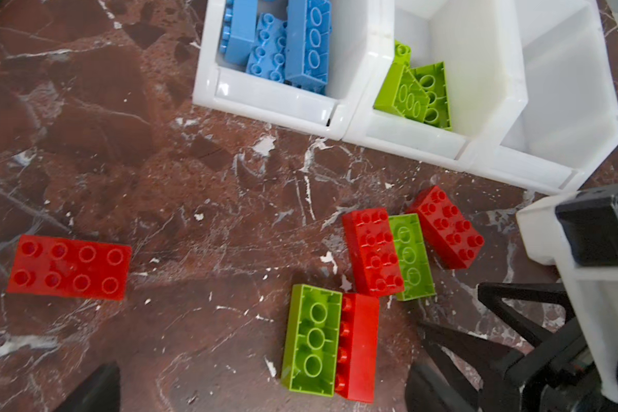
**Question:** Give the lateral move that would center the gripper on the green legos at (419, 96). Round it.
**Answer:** 14 cm right or so.

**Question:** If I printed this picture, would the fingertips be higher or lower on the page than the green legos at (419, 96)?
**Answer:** In the picture, the fingertips appear lower than the green legos at (419, 96).

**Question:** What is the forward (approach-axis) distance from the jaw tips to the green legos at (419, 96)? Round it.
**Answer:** Close to 24 cm.

